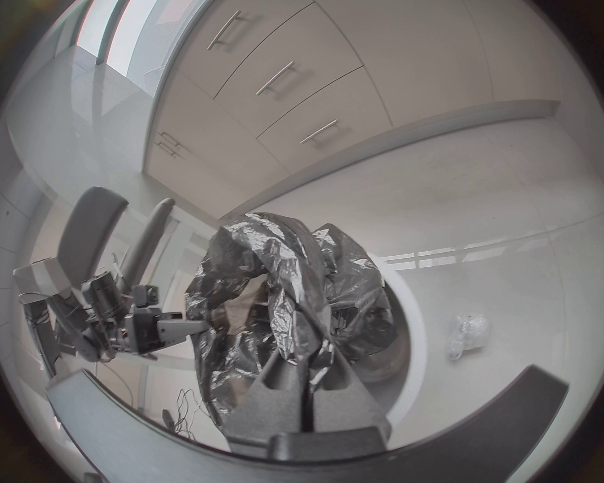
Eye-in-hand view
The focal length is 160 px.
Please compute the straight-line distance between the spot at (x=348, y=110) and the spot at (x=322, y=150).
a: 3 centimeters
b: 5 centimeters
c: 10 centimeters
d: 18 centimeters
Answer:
d
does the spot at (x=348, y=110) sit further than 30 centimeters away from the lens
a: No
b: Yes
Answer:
b
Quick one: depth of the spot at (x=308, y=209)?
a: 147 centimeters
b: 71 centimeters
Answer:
b
